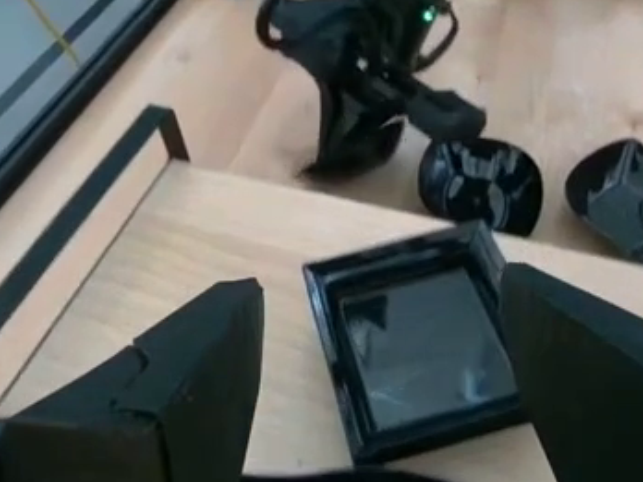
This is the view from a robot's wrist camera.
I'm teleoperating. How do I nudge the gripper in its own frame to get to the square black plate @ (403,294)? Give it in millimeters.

It's 17 mm right, 46 mm down and 75 mm forward.

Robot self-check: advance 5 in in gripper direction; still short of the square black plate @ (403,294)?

No

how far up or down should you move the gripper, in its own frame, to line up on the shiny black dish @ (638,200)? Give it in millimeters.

For the arm to point straight at the shiny black dish @ (638,200), its up/down shift in the tool frame is 91 mm down.

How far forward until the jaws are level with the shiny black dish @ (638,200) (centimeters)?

Roughly 27.1 cm ahead of the tips.

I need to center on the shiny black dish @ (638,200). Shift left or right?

Right!

